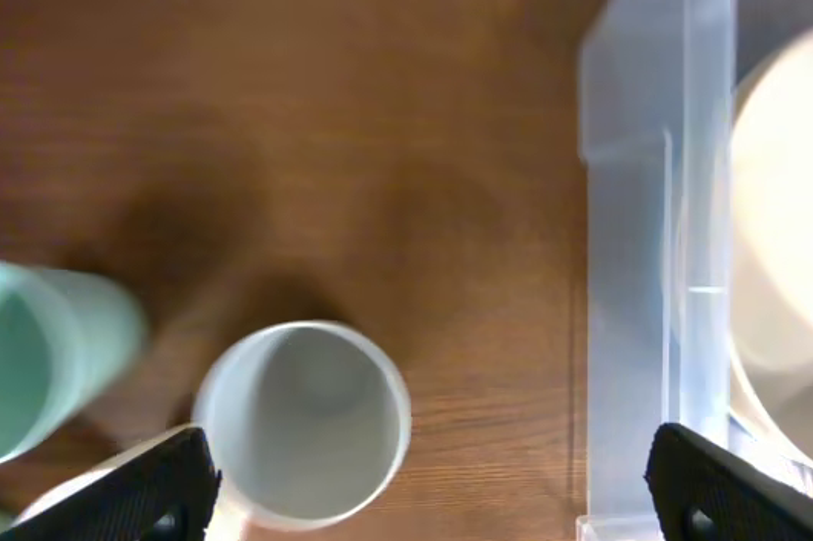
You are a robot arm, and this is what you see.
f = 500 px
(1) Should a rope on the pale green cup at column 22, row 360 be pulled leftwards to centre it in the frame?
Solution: No
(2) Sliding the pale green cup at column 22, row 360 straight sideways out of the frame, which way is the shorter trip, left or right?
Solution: Left
